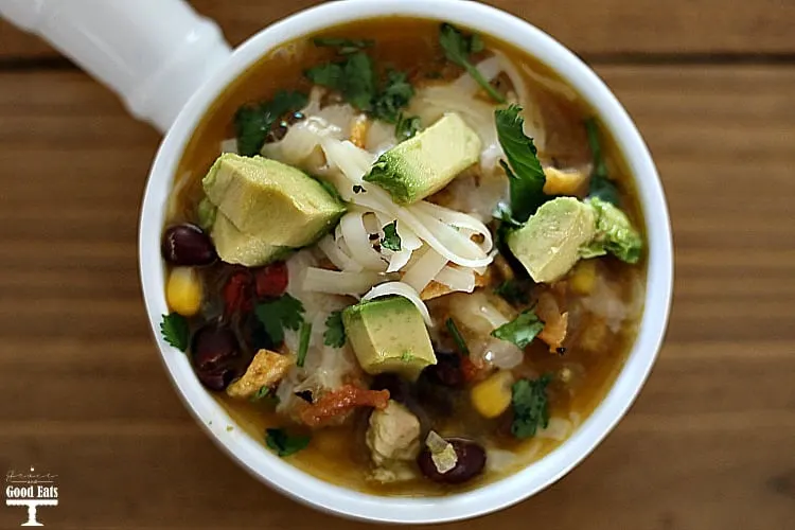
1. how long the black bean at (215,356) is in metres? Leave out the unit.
0.014
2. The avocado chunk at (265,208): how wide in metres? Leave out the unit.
0.022
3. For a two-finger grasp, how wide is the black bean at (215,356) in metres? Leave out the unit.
0.010
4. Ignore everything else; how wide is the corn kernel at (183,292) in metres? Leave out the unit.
0.008
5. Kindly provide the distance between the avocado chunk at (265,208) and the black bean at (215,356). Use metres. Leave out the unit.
0.039
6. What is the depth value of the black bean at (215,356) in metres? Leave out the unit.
0.332
